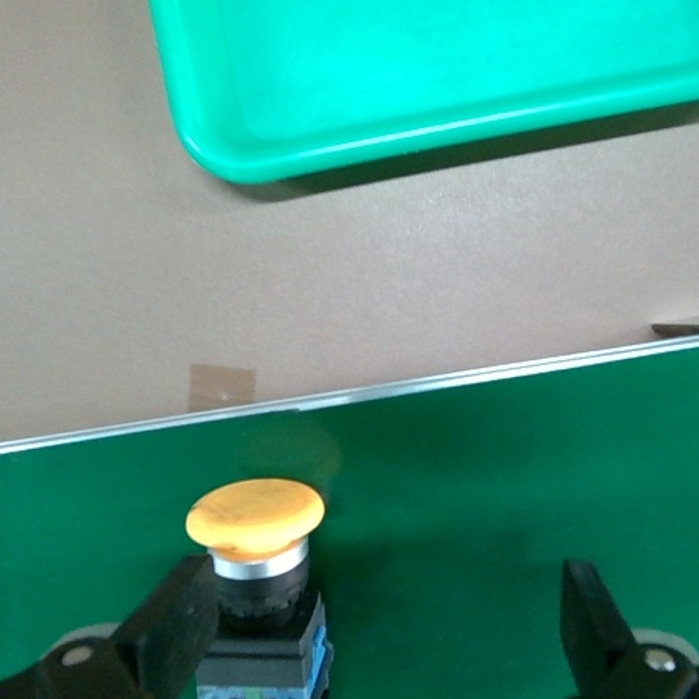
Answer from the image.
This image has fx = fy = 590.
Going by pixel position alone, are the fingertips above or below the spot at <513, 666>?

In the photo, the fingertips are above the spot at <513, 666>.

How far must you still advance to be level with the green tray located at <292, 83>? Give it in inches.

4.1 inches ahead.

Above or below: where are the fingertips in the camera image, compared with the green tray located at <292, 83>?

In the camera image, the fingertips are below the green tray located at <292, 83>.

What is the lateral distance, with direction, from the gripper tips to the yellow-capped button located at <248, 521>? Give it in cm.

That's 4.2 centimeters to the left.

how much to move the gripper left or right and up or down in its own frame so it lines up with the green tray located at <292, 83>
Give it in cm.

The gripper should go 4.7 centimeters to the left and 16.5 centimeters up.

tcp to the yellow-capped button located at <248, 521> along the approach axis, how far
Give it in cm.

Close to 0.8 centimeters.

